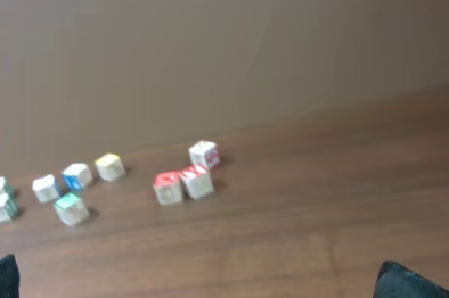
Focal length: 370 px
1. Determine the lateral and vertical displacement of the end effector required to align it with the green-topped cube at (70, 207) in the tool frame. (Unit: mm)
Left 168mm, down 204mm
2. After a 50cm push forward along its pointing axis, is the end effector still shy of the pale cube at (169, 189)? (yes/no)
No
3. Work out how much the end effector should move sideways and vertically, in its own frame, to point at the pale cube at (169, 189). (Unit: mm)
Left 37mm, down 175mm
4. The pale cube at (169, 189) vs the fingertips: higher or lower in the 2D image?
Higher
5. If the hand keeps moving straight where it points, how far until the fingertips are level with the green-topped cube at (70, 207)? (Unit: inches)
13.0in
